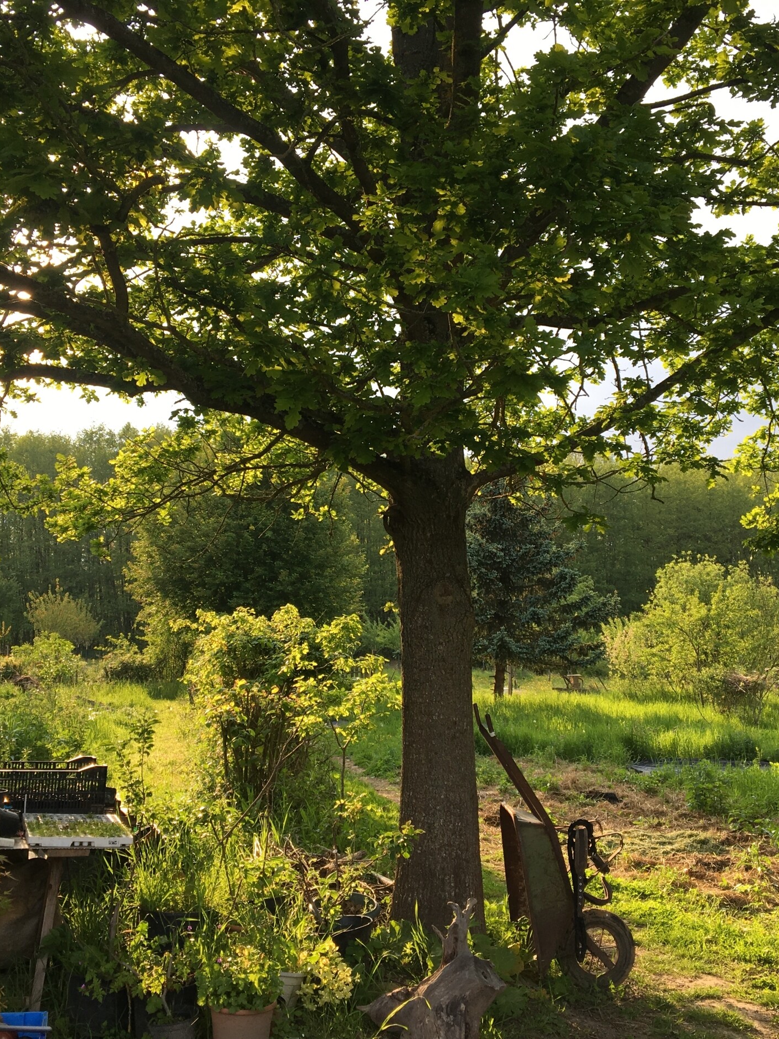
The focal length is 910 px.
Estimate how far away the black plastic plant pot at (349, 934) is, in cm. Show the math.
Opposite edges: (331, 935), (370, 935)
True span ≈ 22.4 cm
Span in pixels = 370 - 331 = 39 px
Distance from the camera = focal length · true span / span in pixels = 910 · 22.4 / 39 = 522.7 cm
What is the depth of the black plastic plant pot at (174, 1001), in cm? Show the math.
Opposite edges: (132, 1019), (197, 1003)
True span ≈ 31.5 cm
Span in pixels = √((197 - 132)² + (1019 - 1003)²) = 67 px
Distance from the camera = focal length · true span / span in pixels = 910 · 31.5 / 67 = 427.8 cm
